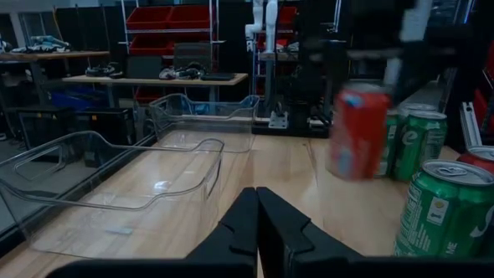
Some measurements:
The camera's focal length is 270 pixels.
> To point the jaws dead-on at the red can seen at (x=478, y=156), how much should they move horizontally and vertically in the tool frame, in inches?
10.3 inches to the right, 1.8 inches down.
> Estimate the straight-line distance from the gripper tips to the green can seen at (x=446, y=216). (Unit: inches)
Approximately 9.2 inches.
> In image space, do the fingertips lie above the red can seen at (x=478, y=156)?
No.
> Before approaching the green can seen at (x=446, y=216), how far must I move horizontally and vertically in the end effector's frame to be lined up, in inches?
7.4 inches to the right, 3.2 inches down.
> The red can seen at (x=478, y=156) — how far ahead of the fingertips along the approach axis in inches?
Approximately 7.0 inches.
